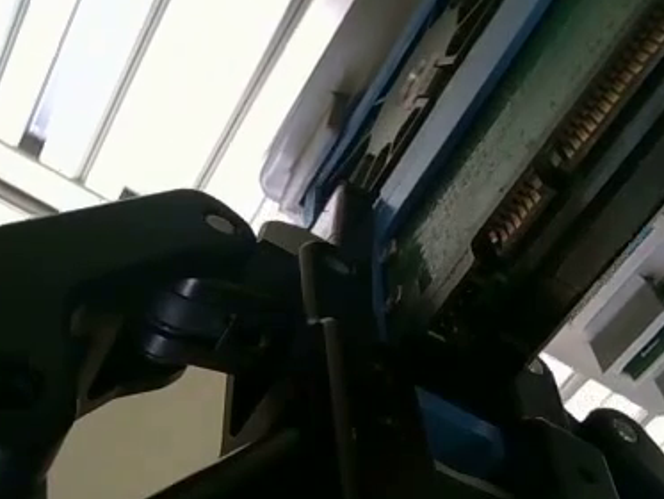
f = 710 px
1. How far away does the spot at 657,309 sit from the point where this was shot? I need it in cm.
25.5 centimeters
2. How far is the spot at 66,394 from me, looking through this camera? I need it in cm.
7.3 centimeters
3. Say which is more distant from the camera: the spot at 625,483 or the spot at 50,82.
the spot at 50,82
